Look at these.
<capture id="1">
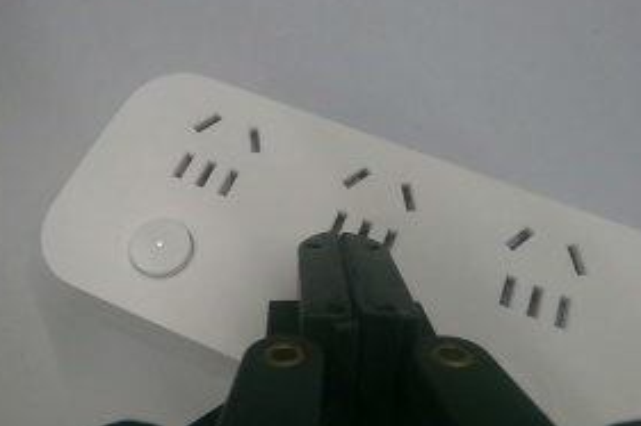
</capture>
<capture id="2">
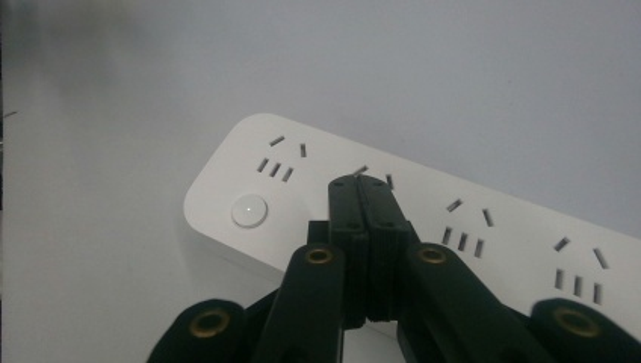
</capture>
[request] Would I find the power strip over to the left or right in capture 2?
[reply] Right
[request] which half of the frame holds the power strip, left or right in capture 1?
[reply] Right
